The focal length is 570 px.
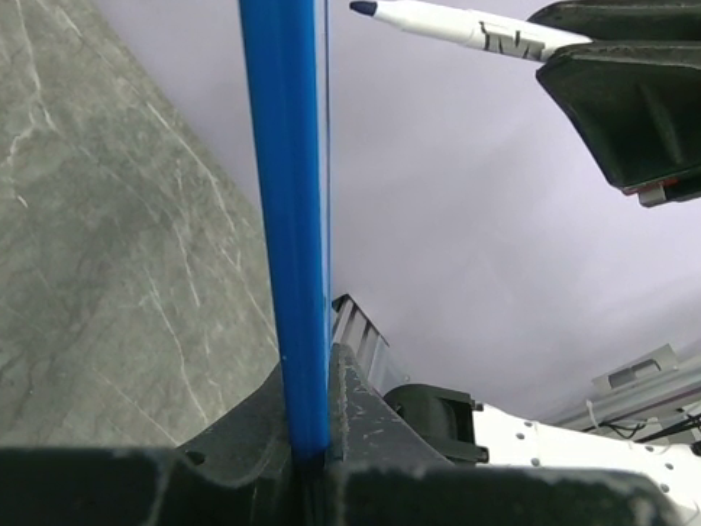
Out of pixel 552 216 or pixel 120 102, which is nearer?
pixel 120 102

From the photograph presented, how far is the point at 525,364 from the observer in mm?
734

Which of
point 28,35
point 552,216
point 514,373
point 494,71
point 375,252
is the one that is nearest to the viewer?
point 28,35

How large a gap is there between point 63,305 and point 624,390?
65.3 centimetres

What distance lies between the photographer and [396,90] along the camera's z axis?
59.7cm

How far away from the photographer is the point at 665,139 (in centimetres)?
20.4

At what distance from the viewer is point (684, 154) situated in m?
0.21

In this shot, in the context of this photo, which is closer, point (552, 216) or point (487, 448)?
point (487, 448)

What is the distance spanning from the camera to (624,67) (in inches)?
6.77

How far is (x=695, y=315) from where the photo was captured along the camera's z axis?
67.0 centimetres

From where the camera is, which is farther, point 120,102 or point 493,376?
point 493,376

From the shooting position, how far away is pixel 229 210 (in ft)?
1.96

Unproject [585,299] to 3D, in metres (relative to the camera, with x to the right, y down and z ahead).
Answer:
(0.282, 0.044, 0.677)

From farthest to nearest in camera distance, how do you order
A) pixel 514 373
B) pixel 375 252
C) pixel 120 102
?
1. pixel 514 373
2. pixel 375 252
3. pixel 120 102

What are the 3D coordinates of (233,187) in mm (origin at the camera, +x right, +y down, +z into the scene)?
(-129, -83, 629)

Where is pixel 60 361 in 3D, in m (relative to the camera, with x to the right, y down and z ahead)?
(-0.179, 0.061, 0.345)

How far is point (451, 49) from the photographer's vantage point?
57.1 centimetres

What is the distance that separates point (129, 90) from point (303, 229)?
0.56 m

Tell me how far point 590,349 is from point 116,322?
568 millimetres

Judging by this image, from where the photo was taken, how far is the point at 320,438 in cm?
8.2

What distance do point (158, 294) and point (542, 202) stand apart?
41.5 centimetres

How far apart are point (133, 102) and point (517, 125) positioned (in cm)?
38.5

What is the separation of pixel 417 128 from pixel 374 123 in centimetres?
4.7
